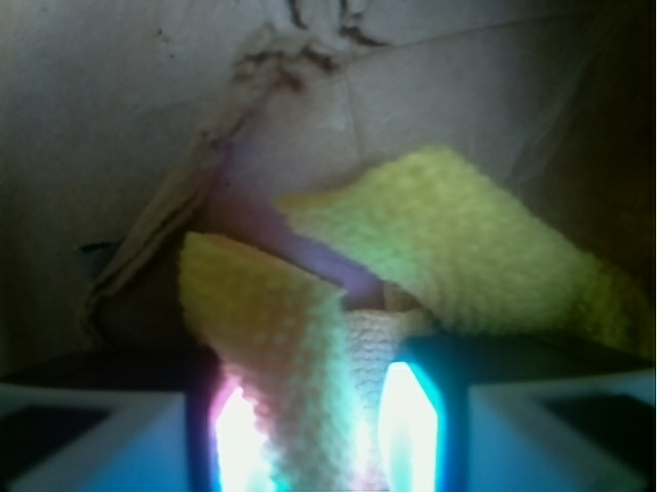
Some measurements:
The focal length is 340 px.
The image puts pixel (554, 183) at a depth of 0.086 metres.
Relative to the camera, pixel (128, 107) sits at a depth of 0.068 metres.
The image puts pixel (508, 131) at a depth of 0.082 metres.
